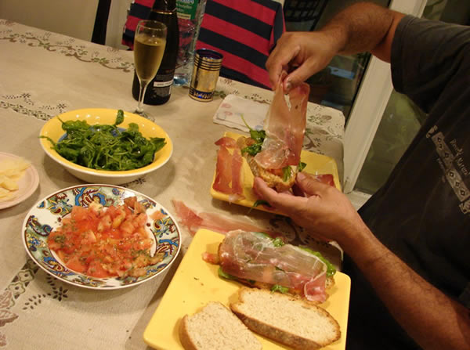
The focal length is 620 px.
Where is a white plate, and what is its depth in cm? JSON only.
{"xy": [83, 198], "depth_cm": 91.7}
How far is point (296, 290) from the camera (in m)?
0.883
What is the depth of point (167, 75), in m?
1.277
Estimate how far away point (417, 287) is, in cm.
89.7
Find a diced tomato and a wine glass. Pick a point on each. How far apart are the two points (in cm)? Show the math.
Diced tomato: at (105, 240), depth ≈ 86.0 cm
Wine glass: at (148, 53), depth ≈ 113.7 cm
Offset across the image ≈ 31.2 cm
Depth offset = 113.7 − 86.0 = 27.7 cm
Distance = √(offset across the image² + depth offset²) = √(31.2² + 27.7²) = 41.7 cm
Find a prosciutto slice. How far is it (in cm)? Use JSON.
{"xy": [272, 264], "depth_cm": 88.6}
